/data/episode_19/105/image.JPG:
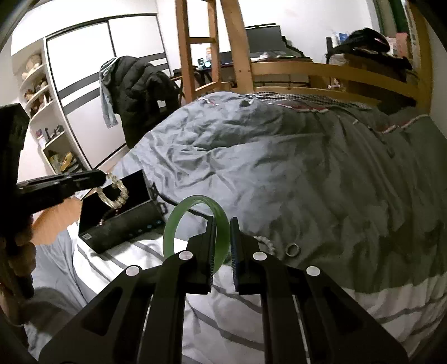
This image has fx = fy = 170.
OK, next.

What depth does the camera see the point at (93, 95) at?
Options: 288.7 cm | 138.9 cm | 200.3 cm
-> 138.9 cm
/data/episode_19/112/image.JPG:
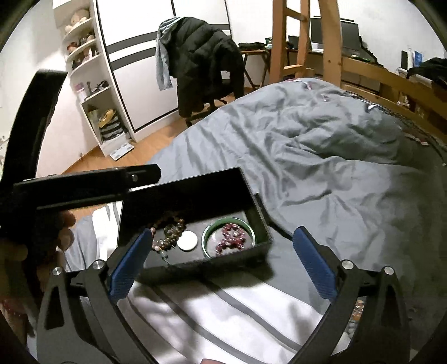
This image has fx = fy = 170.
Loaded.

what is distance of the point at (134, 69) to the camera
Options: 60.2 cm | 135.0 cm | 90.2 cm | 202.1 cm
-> 135.0 cm
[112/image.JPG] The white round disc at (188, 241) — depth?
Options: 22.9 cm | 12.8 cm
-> 22.9 cm
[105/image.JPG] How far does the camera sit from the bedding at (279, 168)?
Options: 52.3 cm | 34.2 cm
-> 34.2 cm
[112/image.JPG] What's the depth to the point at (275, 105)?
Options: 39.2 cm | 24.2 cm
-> 39.2 cm
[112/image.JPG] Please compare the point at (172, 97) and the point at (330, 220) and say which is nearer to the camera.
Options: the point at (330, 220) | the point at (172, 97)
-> the point at (330, 220)
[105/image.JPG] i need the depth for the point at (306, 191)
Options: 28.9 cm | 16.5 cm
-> 28.9 cm
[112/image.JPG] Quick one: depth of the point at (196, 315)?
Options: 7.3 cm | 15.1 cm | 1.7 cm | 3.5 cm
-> 15.1 cm
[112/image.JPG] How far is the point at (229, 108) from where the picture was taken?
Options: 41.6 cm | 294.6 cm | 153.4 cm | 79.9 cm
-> 41.6 cm
